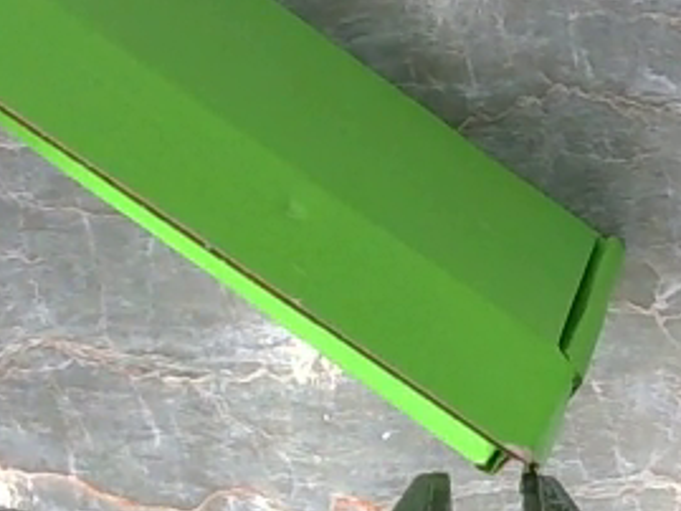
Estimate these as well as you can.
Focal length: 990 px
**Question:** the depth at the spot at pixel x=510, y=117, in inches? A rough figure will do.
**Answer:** 9 in

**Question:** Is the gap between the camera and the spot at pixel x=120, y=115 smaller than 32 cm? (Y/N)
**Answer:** Y

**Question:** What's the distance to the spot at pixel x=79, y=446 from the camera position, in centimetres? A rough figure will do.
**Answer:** 29 cm

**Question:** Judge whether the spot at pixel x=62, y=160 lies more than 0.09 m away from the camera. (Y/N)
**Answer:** Y

